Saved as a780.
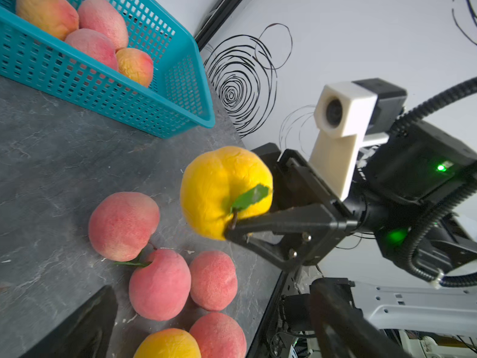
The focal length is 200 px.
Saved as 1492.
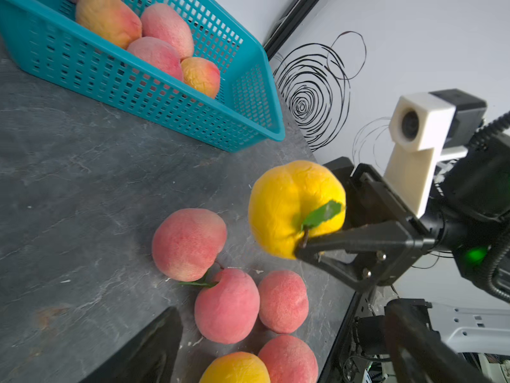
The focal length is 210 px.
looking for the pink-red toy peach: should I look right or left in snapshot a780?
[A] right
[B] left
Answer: B
